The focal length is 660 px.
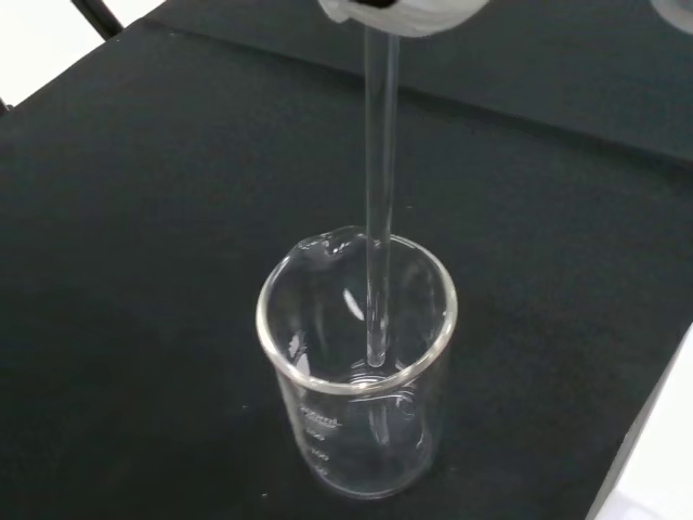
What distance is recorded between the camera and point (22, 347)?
339 millimetres

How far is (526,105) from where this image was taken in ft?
1.429

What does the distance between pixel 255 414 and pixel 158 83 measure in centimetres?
28.3

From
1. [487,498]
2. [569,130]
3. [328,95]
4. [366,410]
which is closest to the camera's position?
[366,410]

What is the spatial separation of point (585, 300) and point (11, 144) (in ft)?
1.236

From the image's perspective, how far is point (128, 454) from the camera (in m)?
0.297

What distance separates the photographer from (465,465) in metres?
0.282

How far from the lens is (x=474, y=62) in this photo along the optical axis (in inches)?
18.56

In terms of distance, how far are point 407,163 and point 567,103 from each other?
117mm

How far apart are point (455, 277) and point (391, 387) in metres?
0.153

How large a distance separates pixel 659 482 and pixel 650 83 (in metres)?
0.327

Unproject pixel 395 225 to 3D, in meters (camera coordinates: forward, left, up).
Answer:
(0.376, -0.026, 0.020)

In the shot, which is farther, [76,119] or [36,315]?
[76,119]

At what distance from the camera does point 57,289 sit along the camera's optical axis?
1.189ft

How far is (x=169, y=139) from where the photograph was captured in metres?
0.441

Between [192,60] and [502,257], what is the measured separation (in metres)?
0.289

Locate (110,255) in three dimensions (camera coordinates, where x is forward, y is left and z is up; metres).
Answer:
(0.376, 0.135, 0.003)

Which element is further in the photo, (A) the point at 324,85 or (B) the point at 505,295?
(A) the point at 324,85

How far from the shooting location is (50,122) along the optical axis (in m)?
0.461

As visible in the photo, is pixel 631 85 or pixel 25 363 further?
pixel 631 85

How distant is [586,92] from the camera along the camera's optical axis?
439 millimetres

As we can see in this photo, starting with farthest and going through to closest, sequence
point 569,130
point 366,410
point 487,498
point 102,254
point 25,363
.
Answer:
point 569,130
point 102,254
point 25,363
point 487,498
point 366,410

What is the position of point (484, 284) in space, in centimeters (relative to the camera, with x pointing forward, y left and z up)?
(34.3, -7.0, -1.2)
